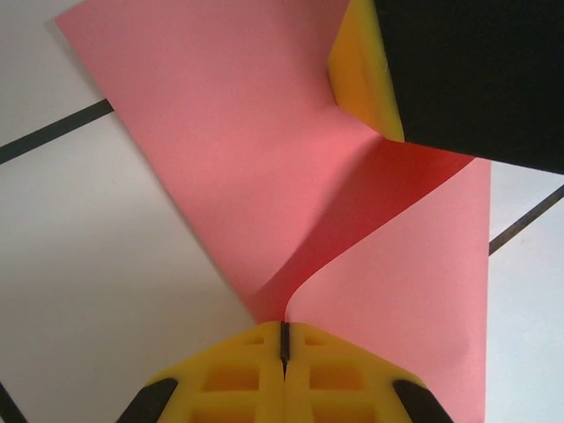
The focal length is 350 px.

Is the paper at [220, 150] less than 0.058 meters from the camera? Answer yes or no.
No.

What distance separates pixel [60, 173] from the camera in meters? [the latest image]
0.092

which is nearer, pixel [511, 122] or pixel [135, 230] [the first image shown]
pixel [511, 122]

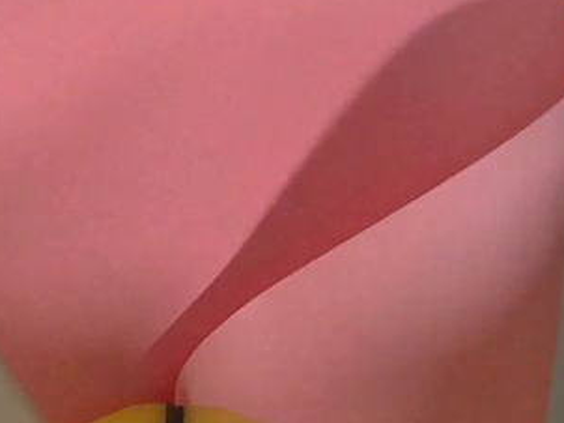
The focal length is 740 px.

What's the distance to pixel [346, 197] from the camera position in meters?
0.108

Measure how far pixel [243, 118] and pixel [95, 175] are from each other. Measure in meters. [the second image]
0.022

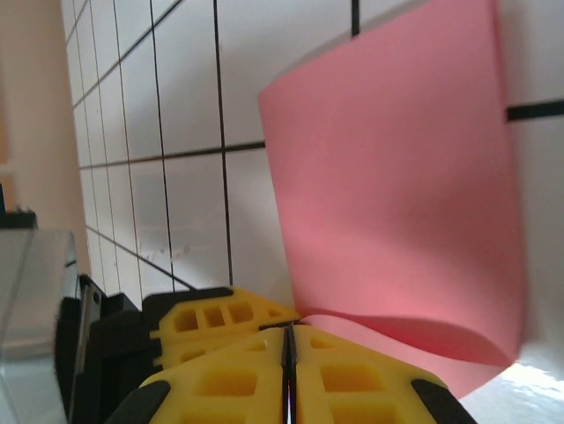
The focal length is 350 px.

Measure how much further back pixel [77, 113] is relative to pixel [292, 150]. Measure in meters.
0.398

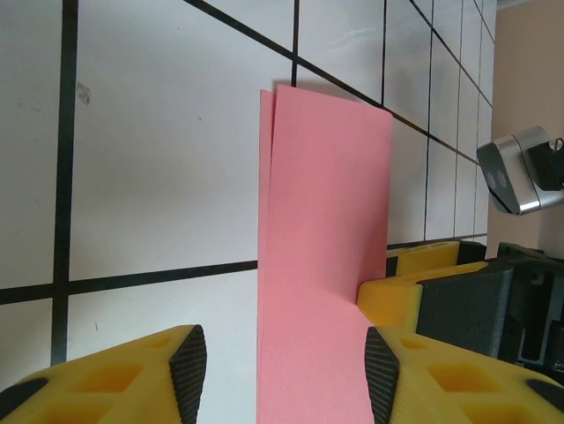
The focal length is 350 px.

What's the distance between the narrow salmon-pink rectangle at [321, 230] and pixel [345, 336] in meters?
0.062

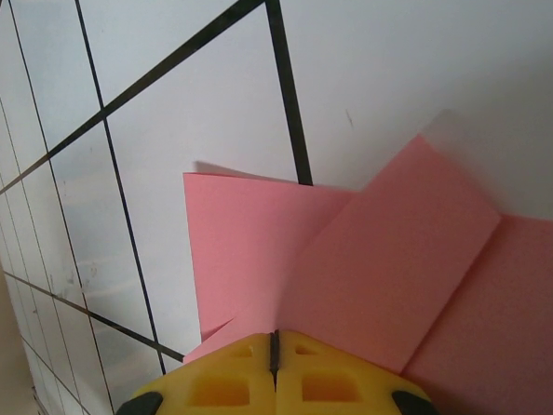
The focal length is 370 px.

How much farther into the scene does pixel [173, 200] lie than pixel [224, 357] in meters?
0.046

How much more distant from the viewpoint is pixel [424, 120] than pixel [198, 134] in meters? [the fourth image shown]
0.182

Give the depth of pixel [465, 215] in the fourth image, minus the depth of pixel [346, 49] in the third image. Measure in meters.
0.312

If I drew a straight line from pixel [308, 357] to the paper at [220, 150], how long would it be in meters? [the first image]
0.061

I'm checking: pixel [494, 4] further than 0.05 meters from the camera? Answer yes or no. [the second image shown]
Yes.

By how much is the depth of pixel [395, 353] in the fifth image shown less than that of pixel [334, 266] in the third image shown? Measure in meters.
0.075

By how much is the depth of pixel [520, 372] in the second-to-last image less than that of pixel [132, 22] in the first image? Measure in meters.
0.032

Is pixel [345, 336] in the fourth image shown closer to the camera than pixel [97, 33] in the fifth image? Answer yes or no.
No.

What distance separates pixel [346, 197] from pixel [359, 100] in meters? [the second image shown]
0.014

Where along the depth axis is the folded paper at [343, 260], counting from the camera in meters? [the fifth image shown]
0.075

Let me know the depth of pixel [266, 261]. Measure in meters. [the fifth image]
0.091

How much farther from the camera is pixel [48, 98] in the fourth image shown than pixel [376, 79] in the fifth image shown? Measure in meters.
0.031

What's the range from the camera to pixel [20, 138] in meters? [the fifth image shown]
0.261

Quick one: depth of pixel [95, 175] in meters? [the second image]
0.091

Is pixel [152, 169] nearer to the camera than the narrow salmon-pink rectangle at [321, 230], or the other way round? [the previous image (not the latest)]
pixel [152, 169]

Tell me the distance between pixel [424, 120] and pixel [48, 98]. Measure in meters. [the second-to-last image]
0.297

